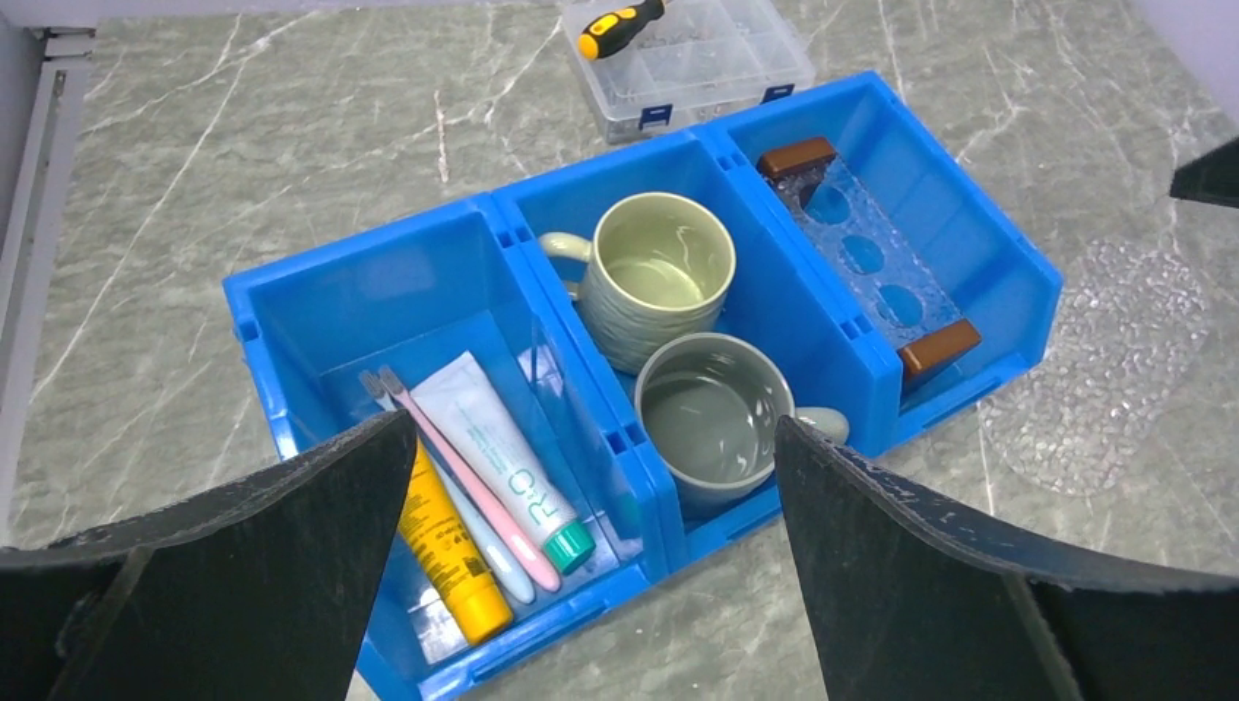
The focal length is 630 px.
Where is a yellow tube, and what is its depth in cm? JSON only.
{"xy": [431, 526], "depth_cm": 36.5}
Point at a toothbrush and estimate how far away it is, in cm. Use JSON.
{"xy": [535, 562], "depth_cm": 37.2}
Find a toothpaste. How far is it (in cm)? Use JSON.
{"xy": [458, 400], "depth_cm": 40.7}
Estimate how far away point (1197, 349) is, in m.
0.528
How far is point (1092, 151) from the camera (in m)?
0.624
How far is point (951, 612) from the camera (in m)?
0.071
